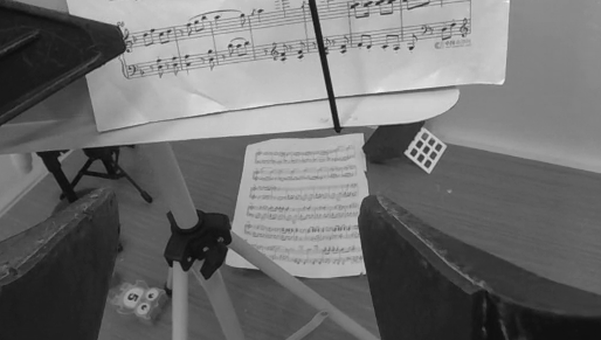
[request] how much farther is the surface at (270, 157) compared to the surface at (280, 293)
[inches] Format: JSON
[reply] {"value_in": 7.7}
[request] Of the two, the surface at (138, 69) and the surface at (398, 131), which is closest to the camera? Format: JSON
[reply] {"value": "surface at (138, 69)"}
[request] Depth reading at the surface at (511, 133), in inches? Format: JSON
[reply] {"value_in": 33.4}
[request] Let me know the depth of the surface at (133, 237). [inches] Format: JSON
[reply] {"value_in": 31.7}
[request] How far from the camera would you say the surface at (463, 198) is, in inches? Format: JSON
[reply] {"value_in": 31.1}
